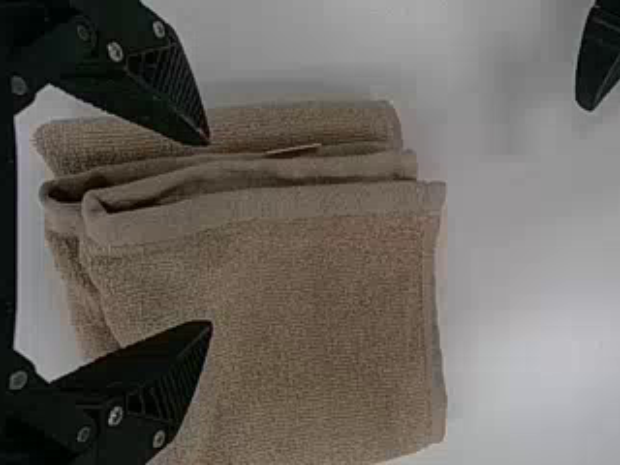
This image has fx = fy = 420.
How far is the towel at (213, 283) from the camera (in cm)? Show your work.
True size ≈ 18.8 cm
Opposite edges: (66, 283), (434, 283)
Size in the image = 434 − 66 = 368 px
Distance = focal length × true size / size in the image = 420 × 18.8 / 368 = 21.5 cm
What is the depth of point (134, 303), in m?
0.201
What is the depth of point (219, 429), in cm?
21.3
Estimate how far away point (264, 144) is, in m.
0.221
